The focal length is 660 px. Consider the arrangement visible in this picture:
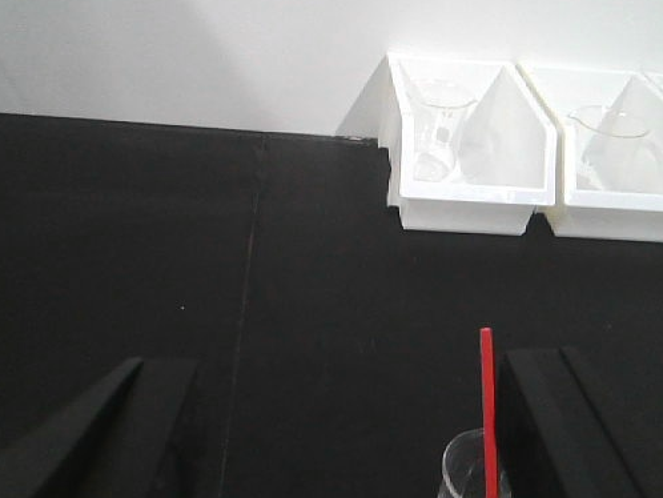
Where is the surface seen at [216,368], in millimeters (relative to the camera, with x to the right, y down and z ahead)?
(-86, 89, 500)

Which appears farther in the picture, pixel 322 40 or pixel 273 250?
pixel 322 40

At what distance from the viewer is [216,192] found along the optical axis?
0.695 meters

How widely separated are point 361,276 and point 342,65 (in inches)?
11.77

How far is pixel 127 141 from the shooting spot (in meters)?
0.765

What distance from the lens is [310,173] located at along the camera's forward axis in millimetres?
740

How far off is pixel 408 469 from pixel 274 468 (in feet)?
0.288

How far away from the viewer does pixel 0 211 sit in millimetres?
638

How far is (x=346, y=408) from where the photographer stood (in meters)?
0.479

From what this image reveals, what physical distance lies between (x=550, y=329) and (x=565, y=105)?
0.348m

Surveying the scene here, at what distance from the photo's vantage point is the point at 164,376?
107 millimetres

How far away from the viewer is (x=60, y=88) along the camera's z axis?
30.80 inches

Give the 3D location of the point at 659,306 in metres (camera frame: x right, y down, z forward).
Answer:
(0.301, 0.053, 0.600)

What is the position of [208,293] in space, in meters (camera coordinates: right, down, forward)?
(-0.105, 0.038, 0.566)

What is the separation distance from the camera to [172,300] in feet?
1.823

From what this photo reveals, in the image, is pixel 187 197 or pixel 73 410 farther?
pixel 187 197

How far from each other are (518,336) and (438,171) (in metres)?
0.257

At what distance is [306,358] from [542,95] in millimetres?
399

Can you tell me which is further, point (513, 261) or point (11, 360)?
point (513, 261)

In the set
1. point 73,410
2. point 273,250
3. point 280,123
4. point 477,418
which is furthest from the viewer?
point 280,123

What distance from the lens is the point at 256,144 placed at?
0.786 m

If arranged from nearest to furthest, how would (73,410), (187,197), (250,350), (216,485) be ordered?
(73,410) → (216,485) → (250,350) → (187,197)

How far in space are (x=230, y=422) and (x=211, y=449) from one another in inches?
0.98
